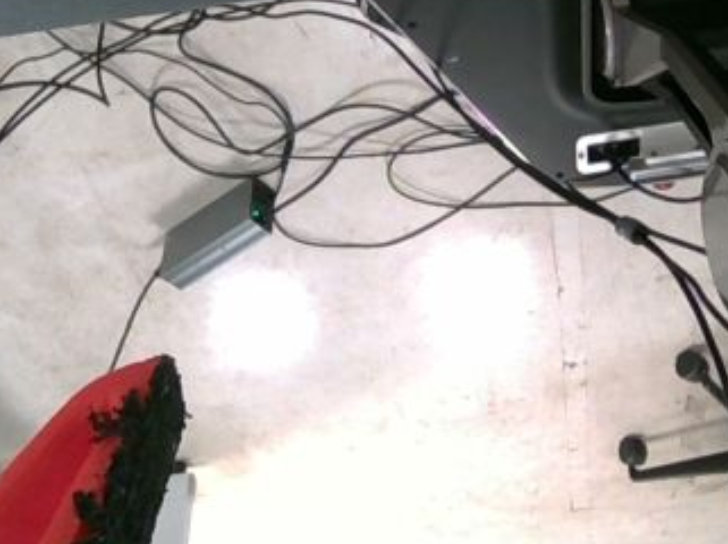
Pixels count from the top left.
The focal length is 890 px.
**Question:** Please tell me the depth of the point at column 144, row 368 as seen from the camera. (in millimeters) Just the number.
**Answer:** 91

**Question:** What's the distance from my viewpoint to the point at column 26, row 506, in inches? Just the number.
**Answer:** 2.9

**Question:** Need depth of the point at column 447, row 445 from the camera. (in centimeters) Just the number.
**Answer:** 191.1

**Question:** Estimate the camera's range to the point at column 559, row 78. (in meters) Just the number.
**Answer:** 0.867

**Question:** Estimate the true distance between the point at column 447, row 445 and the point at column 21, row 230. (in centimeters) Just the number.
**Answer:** 97.3

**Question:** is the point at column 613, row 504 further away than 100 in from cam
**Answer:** no

